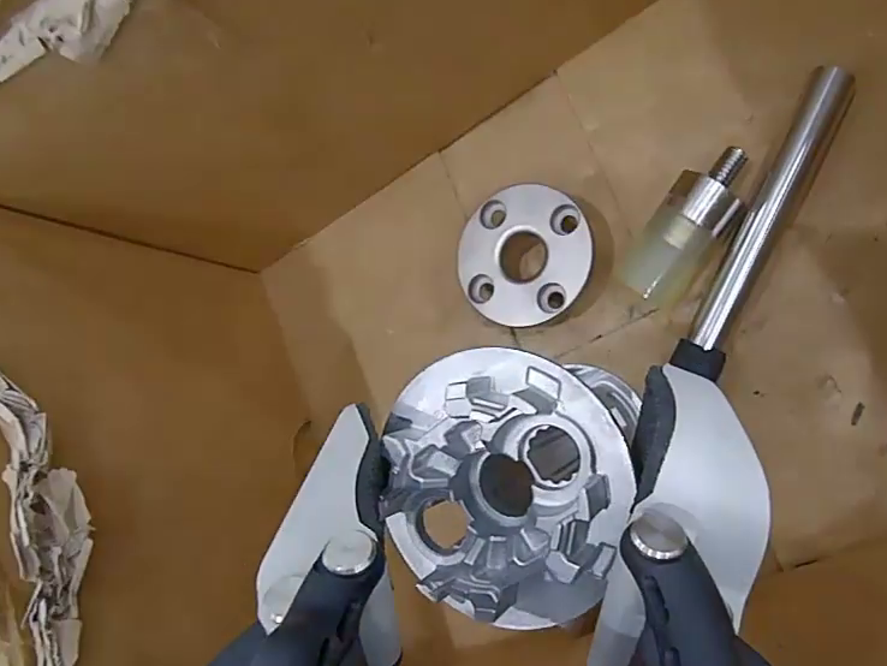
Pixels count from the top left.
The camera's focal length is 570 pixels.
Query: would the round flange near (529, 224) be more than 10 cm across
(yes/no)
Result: no
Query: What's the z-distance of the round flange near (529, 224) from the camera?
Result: I'd estimate 229 mm.
